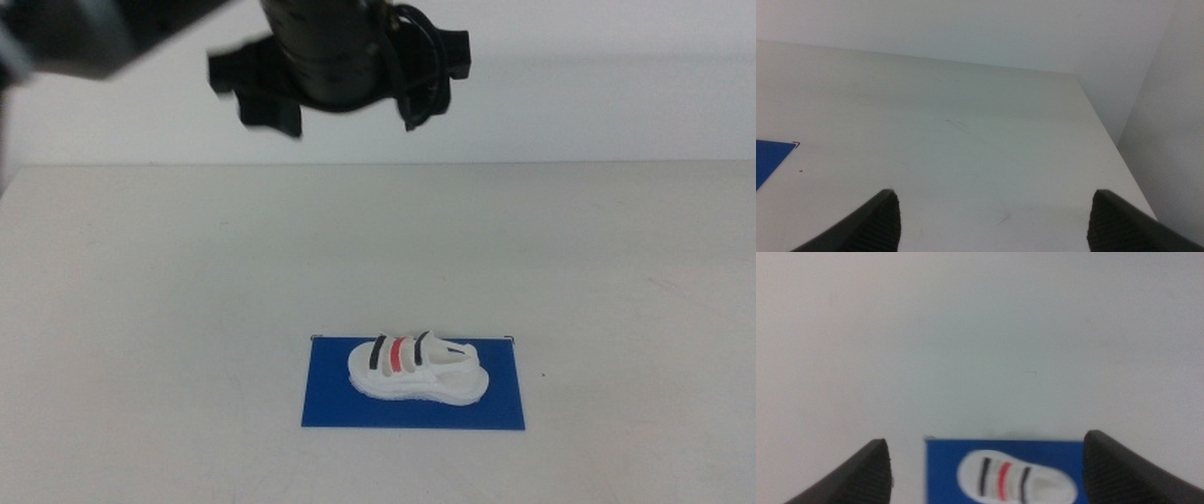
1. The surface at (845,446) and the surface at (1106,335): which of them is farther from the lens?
The surface at (1106,335)
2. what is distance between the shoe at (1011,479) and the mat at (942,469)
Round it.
3 inches
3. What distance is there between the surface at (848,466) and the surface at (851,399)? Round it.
12 inches
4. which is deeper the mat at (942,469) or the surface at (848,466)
The mat at (942,469)
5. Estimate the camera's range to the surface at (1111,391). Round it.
16 inches
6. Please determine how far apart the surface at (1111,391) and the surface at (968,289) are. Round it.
9 inches
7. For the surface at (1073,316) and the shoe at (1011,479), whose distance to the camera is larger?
The surface at (1073,316)
